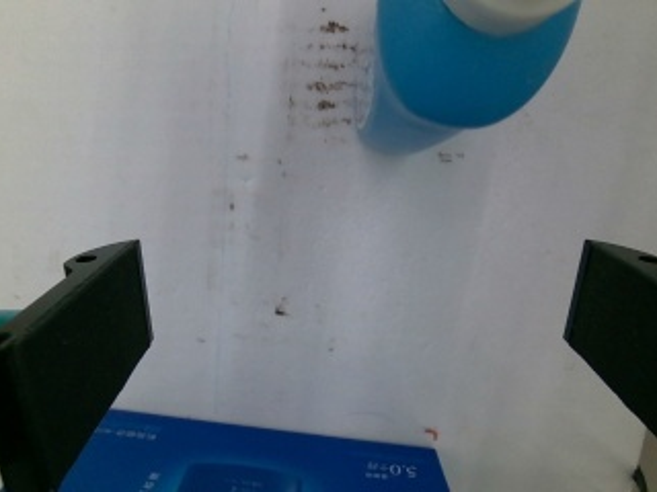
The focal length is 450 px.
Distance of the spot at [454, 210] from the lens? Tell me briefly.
I'd estimate 11.2 inches.
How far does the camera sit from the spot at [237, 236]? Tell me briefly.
Depth: 11.3 inches.
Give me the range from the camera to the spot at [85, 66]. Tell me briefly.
I'd estimate 10.6 inches.
